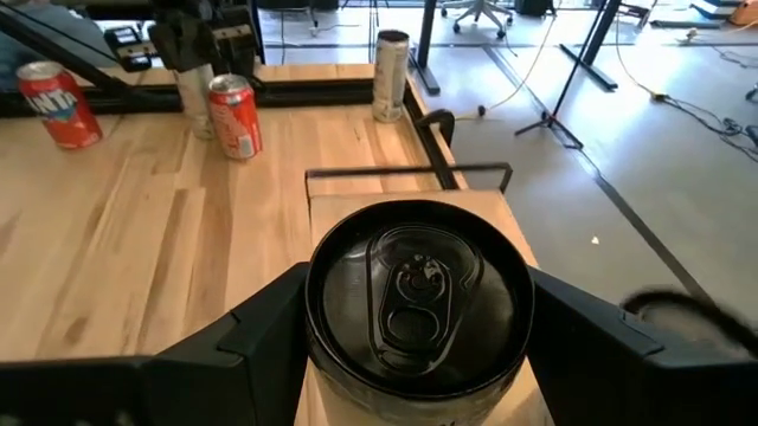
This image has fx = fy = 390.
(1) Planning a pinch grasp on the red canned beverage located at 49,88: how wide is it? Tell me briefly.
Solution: 65 millimeters, roughly.
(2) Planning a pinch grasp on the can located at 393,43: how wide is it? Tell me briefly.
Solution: 55 millimeters, roughly.
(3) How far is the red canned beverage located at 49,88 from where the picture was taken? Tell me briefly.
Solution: Looks like 544 millimeters.
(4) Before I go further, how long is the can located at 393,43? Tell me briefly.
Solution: close to 161 millimeters
